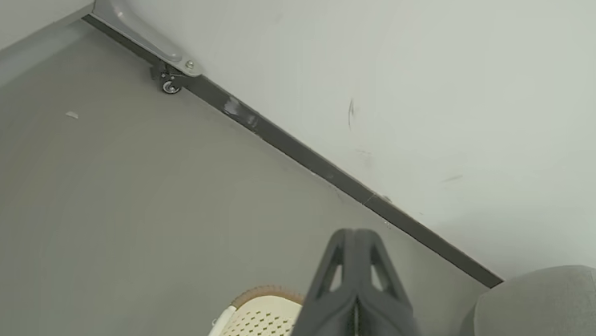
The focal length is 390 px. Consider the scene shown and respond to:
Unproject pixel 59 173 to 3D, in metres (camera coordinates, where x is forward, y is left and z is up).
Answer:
(0.643, 0.355, -0.010)

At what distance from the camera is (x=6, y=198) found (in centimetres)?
58.6

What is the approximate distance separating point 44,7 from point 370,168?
0.647 meters

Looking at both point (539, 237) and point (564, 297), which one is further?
point (539, 237)

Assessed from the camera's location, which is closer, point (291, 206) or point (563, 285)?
point (563, 285)

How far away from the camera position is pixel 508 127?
0.734 m

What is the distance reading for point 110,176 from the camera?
0.678 m

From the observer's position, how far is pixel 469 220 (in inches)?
35.32

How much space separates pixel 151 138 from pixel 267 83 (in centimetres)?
25.0

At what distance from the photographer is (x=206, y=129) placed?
845 millimetres

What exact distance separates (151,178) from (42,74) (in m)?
0.260

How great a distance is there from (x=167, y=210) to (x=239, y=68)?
1.081ft

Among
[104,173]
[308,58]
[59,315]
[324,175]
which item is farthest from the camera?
[324,175]

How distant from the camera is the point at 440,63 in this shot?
2.323ft

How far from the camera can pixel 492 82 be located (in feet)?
2.281

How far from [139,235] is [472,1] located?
2.150ft

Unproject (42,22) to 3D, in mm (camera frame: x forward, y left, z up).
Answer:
(670, 394, 225)

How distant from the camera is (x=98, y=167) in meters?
0.681

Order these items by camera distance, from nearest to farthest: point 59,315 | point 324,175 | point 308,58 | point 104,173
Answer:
1. point 59,315
2. point 104,173
3. point 308,58
4. point 324,175

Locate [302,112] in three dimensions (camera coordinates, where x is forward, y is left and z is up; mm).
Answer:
(862, -12, 118)

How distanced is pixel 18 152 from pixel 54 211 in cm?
11.1

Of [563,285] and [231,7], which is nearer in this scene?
[563,285]

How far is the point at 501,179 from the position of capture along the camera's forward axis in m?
0.806
